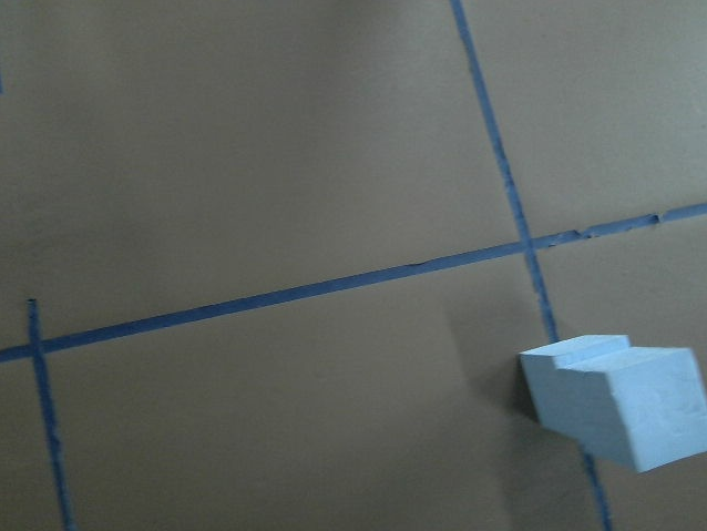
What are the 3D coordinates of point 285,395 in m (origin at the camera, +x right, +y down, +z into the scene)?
(-0.053, 0.101, 0.400)

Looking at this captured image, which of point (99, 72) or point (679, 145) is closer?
point (99, 72)

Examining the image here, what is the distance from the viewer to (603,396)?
32.0 centimetres

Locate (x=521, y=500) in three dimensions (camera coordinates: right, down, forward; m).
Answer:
(0.133, 0.186, 0.407)

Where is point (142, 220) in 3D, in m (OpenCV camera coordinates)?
(-0.167, -0.036, 0.409)

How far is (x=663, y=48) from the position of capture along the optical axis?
0.483m

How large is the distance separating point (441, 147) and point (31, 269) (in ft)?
1.124

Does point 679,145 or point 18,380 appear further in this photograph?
point 679,145

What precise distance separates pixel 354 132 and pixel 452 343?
0.638ft

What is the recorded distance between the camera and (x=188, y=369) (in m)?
0.396

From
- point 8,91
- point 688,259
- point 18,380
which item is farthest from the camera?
point 688,259

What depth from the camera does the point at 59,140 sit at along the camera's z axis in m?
0.411

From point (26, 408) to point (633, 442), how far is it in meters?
0.415

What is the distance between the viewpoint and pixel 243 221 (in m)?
0.417

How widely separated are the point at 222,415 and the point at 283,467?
0.061 meters

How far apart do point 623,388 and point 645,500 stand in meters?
0.177

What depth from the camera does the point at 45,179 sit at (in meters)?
0.406

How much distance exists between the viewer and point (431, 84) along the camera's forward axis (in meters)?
0.452

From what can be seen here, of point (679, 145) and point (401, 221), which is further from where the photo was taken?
point (679, 145)

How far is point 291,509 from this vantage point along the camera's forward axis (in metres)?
0.389

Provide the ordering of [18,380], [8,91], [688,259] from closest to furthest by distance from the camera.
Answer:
[18,380] < [8,91] < [688,259]

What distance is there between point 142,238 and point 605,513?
0.430 m

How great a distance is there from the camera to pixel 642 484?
0.419 metres
